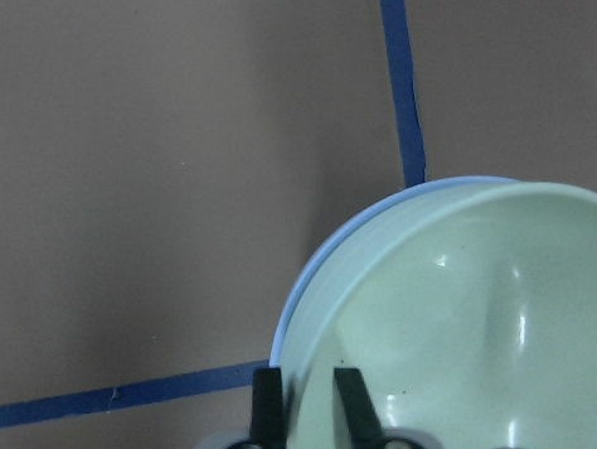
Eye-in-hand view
Looking at the image, how far left or right of the fingertips is the green bowl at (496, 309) in centimetres? Format: JSON Positive means right. Answer: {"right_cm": 7.5}
Ignoring left-right and up-down, how far ahead of the fingers along the approach axis is the green bowl in centimetres? Format: JSON Answer: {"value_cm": 6.1}
In the wrist-mounted camera's picture, how far above or below the tool's aim does the green bowl appear in centimetres? Format: JSON Use signs: + is up. Answer: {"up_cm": 0.7}
